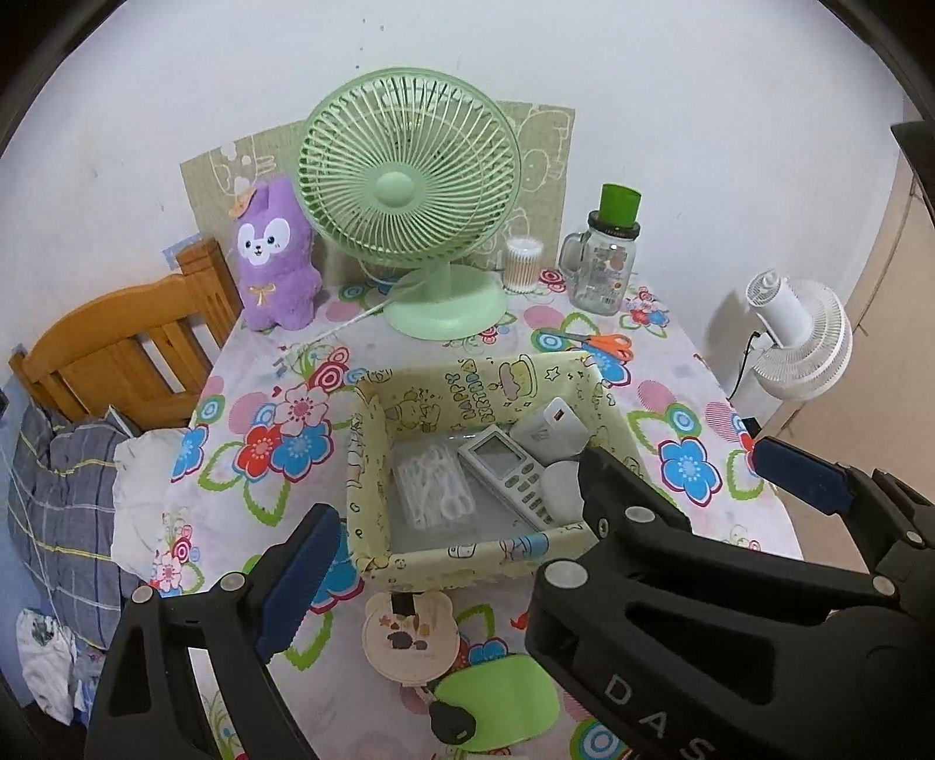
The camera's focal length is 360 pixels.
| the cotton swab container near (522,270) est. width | 0.05 metres. |
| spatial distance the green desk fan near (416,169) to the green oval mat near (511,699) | 0.42 metres. |
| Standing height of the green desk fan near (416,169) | 0.29 metres. |
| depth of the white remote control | 0.29 metres. |
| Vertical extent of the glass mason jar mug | 0.13 metres. |
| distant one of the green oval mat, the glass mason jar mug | The glass mason jar mug. |
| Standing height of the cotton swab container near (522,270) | 0.07 metres. |
